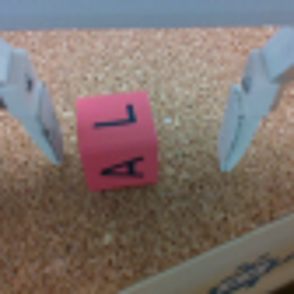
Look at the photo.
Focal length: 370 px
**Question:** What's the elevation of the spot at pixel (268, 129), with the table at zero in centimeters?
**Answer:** Its height is 0.0 cm.

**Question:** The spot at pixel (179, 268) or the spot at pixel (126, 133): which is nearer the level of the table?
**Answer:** It's the spot at pixel (179, 268).

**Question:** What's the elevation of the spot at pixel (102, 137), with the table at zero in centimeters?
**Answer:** It's 3.5 cm up.

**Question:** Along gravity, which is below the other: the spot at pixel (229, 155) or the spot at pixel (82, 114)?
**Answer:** The spot at pixel (229, 155) is lower.

